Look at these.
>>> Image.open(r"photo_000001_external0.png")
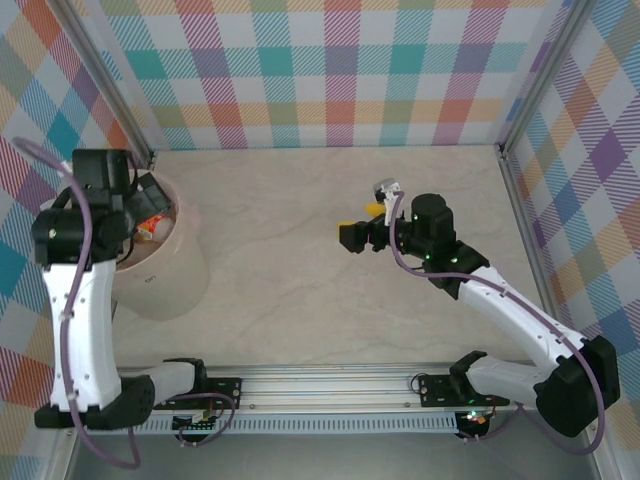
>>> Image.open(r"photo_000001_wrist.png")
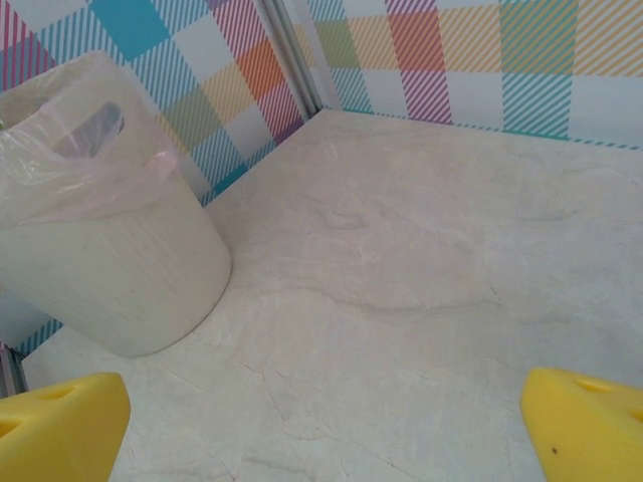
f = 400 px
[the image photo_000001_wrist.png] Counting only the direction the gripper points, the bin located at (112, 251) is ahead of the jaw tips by 281 mm.
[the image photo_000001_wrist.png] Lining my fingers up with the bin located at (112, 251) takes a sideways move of 209 mm to the left.
